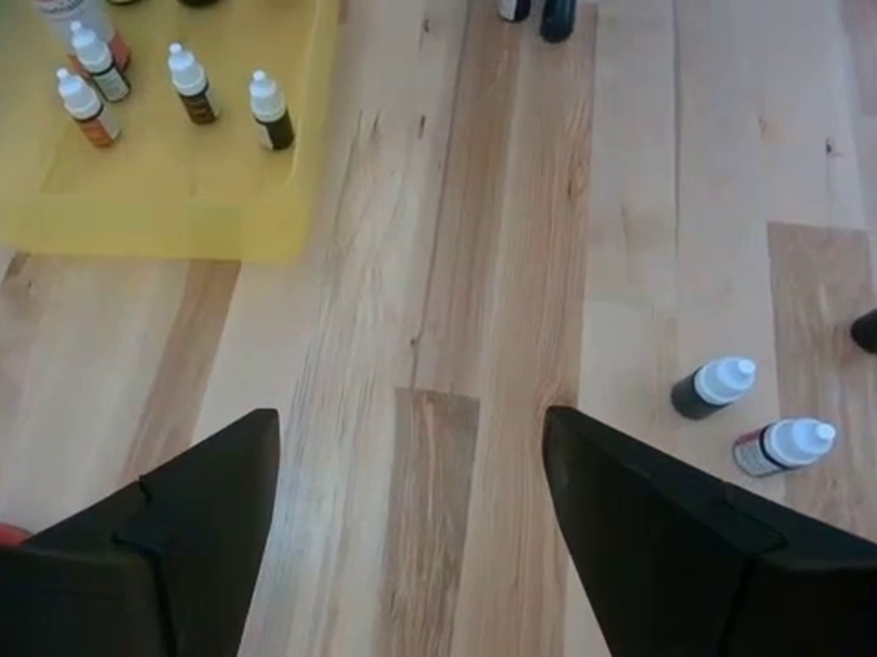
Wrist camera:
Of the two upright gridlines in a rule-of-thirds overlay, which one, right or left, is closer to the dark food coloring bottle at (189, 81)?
left
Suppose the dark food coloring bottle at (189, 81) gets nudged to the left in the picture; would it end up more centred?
no
